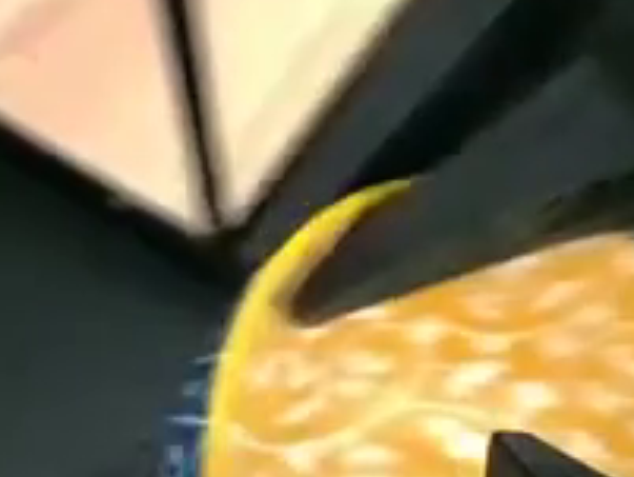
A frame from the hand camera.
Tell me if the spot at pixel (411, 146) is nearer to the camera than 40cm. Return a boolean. True
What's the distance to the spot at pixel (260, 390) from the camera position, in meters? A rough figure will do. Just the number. 0.16
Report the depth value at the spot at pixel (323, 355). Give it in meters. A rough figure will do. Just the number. 0.17
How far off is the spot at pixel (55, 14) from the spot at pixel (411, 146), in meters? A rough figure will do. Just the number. 0.24
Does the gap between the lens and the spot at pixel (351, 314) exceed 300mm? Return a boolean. False
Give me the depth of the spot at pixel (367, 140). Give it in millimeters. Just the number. 156
